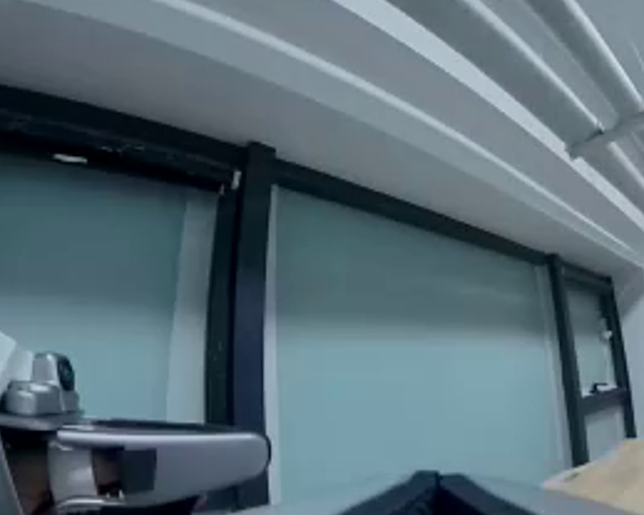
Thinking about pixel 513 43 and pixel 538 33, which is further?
pixel 538 33

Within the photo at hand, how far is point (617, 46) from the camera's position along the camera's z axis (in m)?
1.89

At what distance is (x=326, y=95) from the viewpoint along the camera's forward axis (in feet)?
3.10

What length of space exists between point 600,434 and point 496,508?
8.409ft

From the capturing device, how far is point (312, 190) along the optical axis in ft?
4.00

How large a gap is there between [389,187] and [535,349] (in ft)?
3.73

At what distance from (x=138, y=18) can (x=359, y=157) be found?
0.68 meters

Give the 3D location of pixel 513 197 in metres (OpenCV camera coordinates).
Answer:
(0.709, -0.239, 1.287)

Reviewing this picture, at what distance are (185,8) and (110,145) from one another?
14.31 inches

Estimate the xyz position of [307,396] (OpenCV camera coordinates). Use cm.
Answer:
(-5.4, 39.4, 105.1)

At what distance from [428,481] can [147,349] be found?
94.7 cm

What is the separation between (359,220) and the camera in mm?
1333

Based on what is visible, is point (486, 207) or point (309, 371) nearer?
point (309, 371)

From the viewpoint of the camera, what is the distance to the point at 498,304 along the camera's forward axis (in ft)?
5.19

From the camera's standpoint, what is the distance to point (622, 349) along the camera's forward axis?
2004mm

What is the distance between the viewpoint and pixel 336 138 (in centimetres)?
105.8

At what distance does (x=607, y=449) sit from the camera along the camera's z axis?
1.74 meters

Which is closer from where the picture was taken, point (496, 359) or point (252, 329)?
point (252, 329)

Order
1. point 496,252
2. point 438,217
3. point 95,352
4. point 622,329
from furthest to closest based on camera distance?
point 622,329 → point 496,252 → point 438,217 → point 95,352

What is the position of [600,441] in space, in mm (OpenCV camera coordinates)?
(1658, 1152, 1724)

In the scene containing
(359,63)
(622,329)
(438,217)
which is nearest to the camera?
(359,63)

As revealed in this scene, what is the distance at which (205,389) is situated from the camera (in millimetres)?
923

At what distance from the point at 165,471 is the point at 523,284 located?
1.92m
